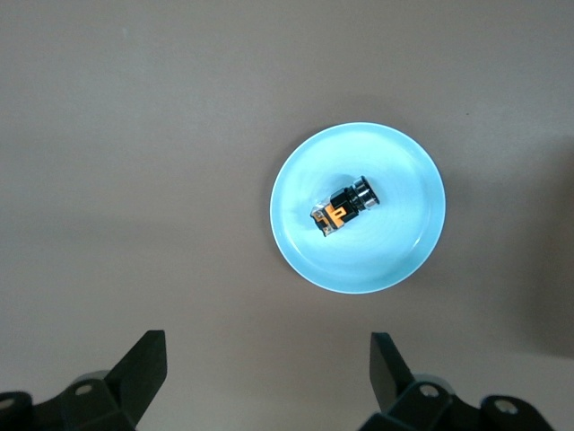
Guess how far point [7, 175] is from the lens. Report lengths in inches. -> 15.6 inches
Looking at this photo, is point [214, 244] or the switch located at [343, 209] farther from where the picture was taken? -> point [214, 244]
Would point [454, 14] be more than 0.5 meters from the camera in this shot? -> no
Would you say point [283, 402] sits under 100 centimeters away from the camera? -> yes
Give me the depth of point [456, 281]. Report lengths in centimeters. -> 40.4 centimeters
